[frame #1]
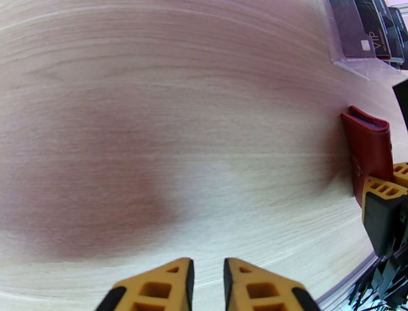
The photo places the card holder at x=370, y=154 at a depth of 5.5 inches.
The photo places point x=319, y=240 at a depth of 7.0 inches.
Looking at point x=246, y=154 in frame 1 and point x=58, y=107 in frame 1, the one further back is point x=246, y=154 in frame 1.
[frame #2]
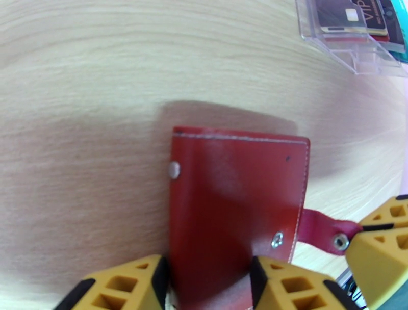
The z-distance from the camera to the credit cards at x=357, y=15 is 3.4 inches.
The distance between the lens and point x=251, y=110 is 4.0 inches.
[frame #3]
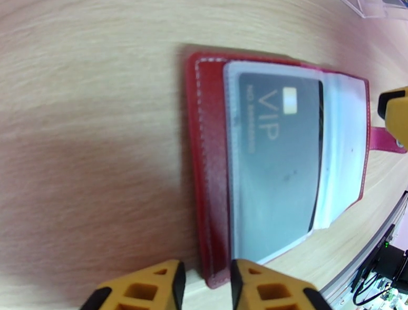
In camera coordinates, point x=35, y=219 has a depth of 2.3 inches.
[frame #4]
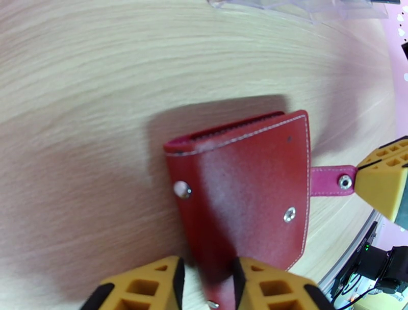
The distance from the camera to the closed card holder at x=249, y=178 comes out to 3.4 inches.
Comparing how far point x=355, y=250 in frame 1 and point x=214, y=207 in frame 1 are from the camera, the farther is point x=355, y=250 in frame 1.
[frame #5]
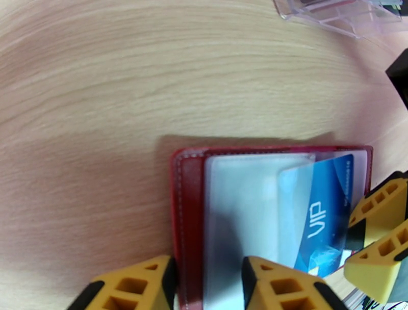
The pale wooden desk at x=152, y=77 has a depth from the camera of 3.2 inches.
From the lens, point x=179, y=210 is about 3.3 inches away.
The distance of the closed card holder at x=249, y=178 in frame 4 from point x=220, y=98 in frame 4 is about 1.4 inches.
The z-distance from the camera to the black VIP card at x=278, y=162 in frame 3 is 3.7 inches.
